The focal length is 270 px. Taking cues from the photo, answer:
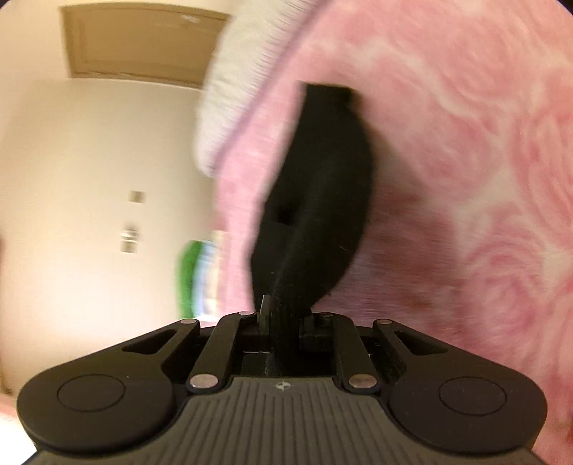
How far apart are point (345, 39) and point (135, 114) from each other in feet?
6.97

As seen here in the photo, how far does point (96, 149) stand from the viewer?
5.274 ft

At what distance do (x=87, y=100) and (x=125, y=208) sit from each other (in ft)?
3.73

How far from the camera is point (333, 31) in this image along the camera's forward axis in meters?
0.38

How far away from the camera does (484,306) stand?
0.492 feet

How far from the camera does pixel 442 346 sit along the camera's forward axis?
6.8 cm

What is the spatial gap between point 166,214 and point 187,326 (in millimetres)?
1940

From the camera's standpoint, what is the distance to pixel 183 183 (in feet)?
6.31

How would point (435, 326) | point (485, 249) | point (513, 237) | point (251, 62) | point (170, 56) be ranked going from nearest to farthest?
point (513, 237)
point (485, 249)
point (435, 326)
point (251, 62)
point (170, 56)

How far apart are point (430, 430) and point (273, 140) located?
631mm

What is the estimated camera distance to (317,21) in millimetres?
432

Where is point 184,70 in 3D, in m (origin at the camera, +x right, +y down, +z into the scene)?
(-0.904, -1.565, 1.923)

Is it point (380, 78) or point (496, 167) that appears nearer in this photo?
point (496, 167)

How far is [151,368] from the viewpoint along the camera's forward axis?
0.06m

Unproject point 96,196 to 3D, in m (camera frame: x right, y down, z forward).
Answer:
(-1.373, -0.346, 1.574)

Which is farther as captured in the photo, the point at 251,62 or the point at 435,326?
the point at 251,62

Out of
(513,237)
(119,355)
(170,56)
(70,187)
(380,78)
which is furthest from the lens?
(170,56)

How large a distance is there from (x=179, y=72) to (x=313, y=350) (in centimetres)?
262.8

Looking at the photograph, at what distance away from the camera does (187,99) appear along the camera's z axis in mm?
2059

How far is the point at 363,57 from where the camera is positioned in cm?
30.9

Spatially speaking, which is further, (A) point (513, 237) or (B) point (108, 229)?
(B) point (108, 229)

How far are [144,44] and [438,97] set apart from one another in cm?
239.7

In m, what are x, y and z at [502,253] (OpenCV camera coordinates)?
(0.153, 0.007, 0.142)
